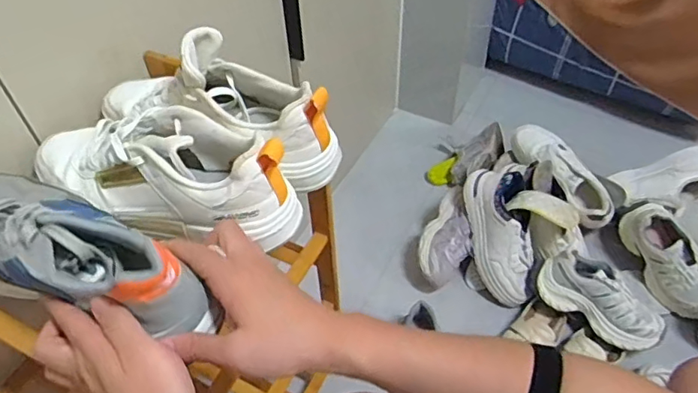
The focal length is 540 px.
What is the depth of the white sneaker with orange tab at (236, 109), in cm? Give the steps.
Opposite edges: (111, 88), (335, 174)
Physical size across the line of sight ≈ 25.2 cm
Size in the image = √((335 − 111)² + (174 − 88)²) = 240 px
Distance = focal length × physical size ÷ size in the image = 540 × 25.2 ÷ 240 = 56.7 cm
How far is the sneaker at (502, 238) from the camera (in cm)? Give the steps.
Opposite edges: (491, 171), (509, 307)
Physical size across the line of sight ≈ 29.8 cm
Size in the image = √((509 − 491)² + (307 − 171)²) = 137 px
Distance = focal length × physical size ÷ size in the image = 540 × 29.8 ÷ 137 = 117.5 cm
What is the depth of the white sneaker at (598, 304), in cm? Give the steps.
Opposite edges: (543, 263), (661, 339)
Physical size across the line of sight ≈ 28.2 cm
Size in the image = √((661 − 543)² + (339 − 263)²) = 140 px
Distance = focal length × physical size ÷ size in the image = 540 × 28.2 ÷ 140 = 108.8 cm
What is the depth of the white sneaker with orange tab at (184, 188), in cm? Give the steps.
Opposite edges: (47, 139), (299, 226)
Physical size across the line of sight ≈ 25.9 cm
Size in the image = √((299 − 47)² + (226 − 139)²) = 267 px
Distance = focal length × physical size ÷ size in the image = 540 × 25.9 ÷ 267 = 52.4 cm
